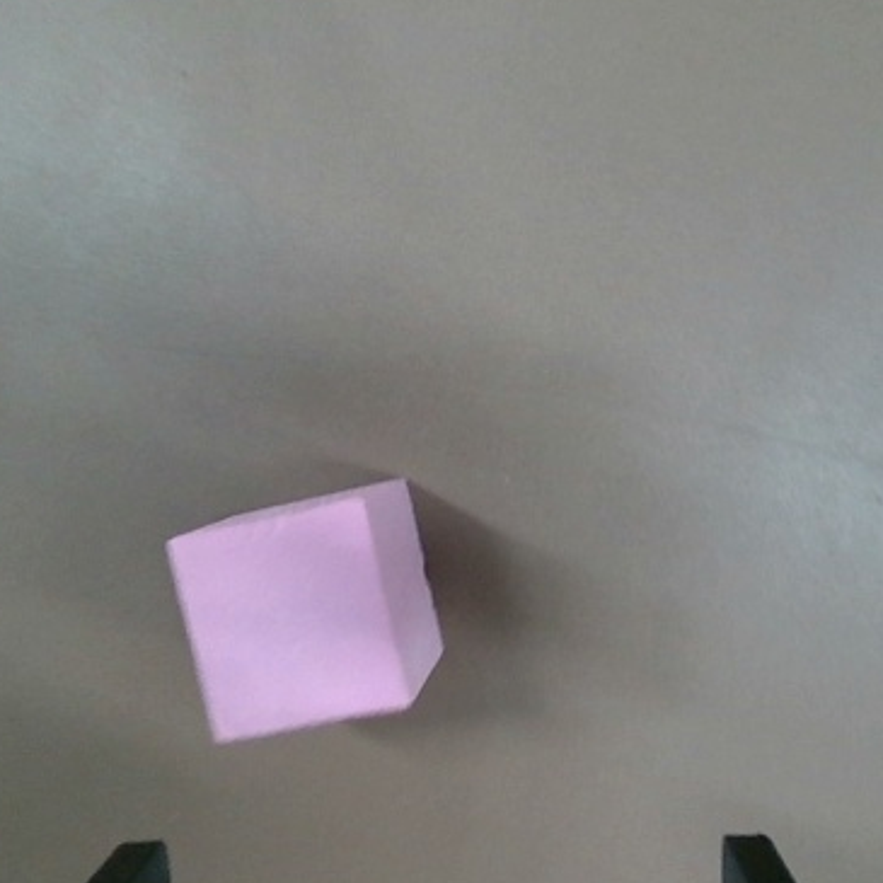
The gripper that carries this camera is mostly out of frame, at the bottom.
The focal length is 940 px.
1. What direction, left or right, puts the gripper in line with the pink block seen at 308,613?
It's left for the pink block seen at 308,613.
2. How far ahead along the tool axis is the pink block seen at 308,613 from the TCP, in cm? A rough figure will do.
Still 10 cm.
